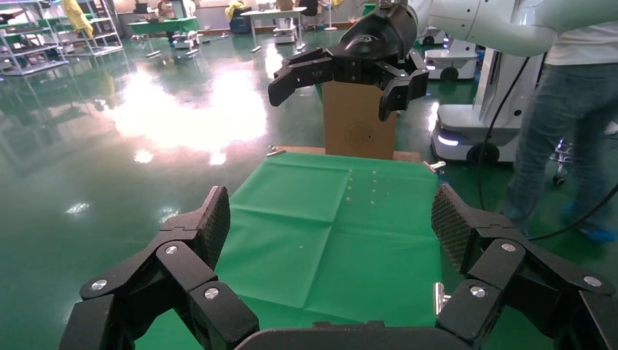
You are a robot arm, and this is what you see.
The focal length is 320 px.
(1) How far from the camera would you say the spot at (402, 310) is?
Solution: 62.8 cm
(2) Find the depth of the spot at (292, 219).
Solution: 85.5 cm
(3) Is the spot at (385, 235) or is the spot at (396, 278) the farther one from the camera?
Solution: the spot at (385, 235)
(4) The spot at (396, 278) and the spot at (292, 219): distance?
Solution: 30.6 cm
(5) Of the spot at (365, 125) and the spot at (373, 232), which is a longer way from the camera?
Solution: the spot at (365, 125)
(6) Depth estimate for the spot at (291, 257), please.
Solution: 74.3 cm
